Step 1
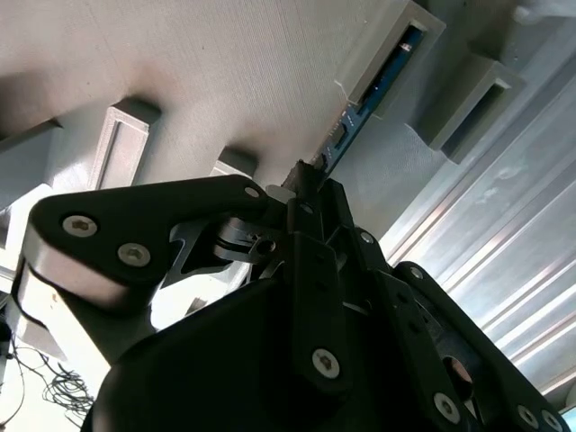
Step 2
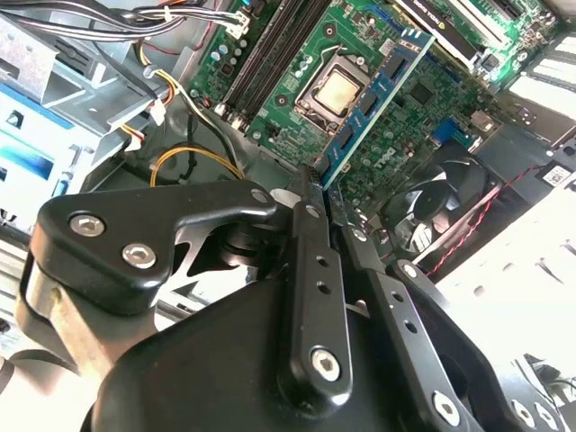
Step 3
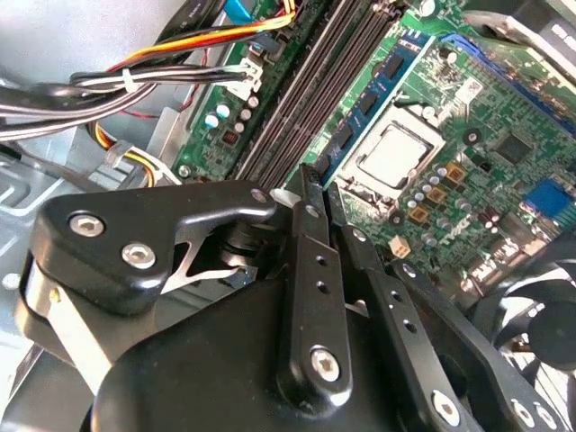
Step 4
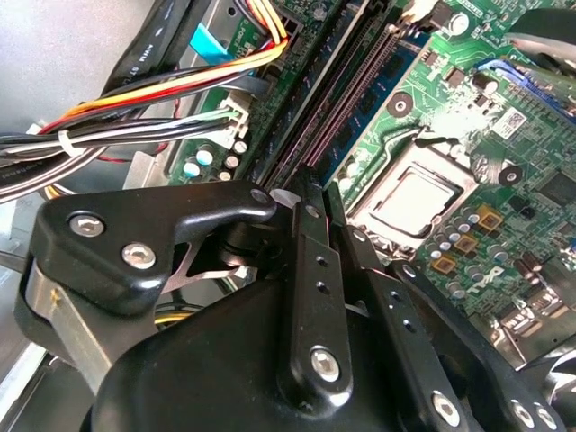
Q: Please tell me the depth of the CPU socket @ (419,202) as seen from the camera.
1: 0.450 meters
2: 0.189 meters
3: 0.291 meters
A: 2
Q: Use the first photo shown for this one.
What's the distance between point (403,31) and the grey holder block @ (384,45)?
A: 0.007 meters
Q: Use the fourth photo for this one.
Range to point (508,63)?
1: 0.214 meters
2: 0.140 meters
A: 2
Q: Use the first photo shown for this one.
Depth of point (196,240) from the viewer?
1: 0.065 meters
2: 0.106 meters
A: 2
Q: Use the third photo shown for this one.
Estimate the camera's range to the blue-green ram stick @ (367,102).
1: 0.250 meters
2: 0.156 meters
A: 2
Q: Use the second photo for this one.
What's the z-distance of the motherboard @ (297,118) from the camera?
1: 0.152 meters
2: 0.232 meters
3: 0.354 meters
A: 3
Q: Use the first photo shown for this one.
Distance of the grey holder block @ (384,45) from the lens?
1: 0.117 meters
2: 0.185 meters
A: 1
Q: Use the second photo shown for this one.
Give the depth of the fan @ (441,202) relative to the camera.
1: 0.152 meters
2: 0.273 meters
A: 2
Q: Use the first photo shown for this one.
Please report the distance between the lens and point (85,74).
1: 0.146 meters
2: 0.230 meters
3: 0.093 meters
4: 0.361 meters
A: 1
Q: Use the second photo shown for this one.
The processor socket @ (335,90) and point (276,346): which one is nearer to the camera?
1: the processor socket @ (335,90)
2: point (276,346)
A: 2
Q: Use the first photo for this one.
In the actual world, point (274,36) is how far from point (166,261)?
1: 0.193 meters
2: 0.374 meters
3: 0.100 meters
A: 3
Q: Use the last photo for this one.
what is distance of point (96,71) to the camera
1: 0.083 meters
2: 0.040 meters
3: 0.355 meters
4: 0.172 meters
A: 4
